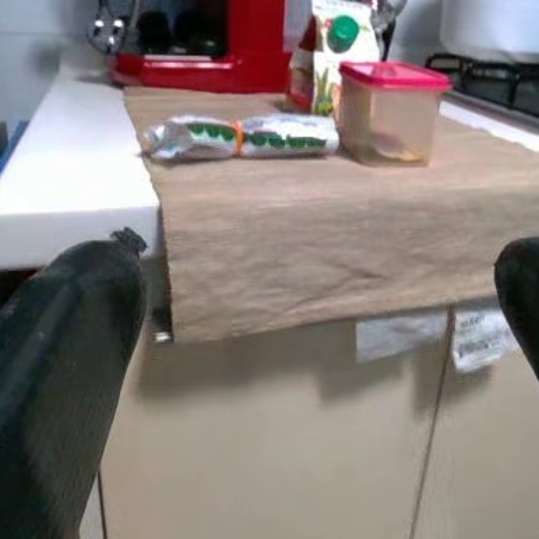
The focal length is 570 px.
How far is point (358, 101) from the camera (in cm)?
42.5
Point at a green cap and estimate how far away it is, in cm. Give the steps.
Pixel: (342, 32)
Edges: (333, 51), (350, 18)
Span in the image = sqrt((350 - 333)^2 + (51 - 18)^2) = 37 px
Real span ≈ 3.4 cm
Depth = focal length * real span / span in the image = 570 * 3.4 / 37 = 52.4 cm
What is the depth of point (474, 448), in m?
0.55
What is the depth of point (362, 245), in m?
0.38
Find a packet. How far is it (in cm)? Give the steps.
Pixel: (278, 134)
Edges: (143, 139), (337, 134)
Span in the image = sqrt((337 - 143)^2 + (139 - 134)^2) = 194 px
Real span ≈ 14.4 cm
Depth = focal length * real span / span in the image = 570 * 14.4 / 194 = 42.3 cm
